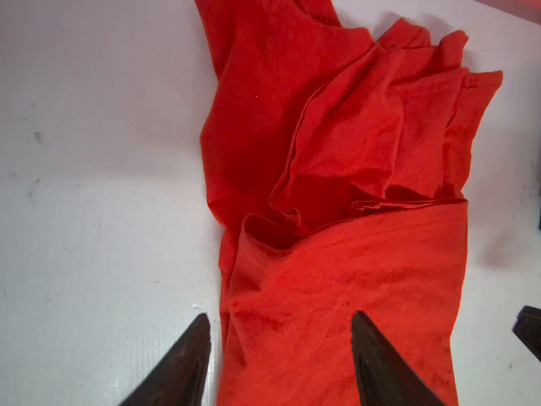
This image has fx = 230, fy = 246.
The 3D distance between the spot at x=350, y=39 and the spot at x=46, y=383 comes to 12.0 in.
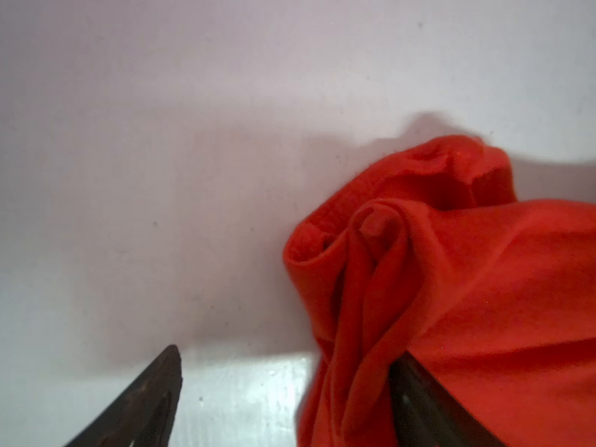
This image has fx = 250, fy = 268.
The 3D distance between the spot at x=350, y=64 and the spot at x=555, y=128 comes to 3.8 in.
